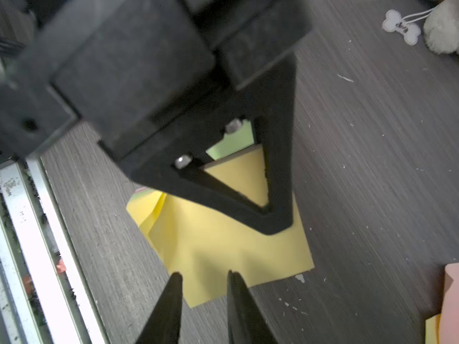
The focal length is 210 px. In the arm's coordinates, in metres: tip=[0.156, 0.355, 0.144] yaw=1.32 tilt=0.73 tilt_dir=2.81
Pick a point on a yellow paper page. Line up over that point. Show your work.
Yellow paper page: pixel (202, 243)
Spot straight below the gripper: (207, 272)
Offset right in the image ≈ -0.004 m
Offset up in the image ≈ 0.015 m
Image right, in the arm's axes = (cos(yaw), sin(yaw)) = (cos(1.32), sin(1.32)) = (0.248, 0.969)
Image up, in the arm's axes = (-sin(yaw), cos(yaw)) = (-0.969, 0.248)
Move = offset right × image right + offset up × image up = -0.004 × (0.248, 0.969) + 0.015 × (-0.969, 0.248) = (-0.016, 0.000) m
Target = tip + move = (0.156, 0.355) + (-0.016, 0.000) = (0.140, 0.355) m
Length of the move = √((-0.016)² + 0.000²) = 0.016 m
Lined up to begin with (within 0.02 m)? 0.016 < 0.02, so yes
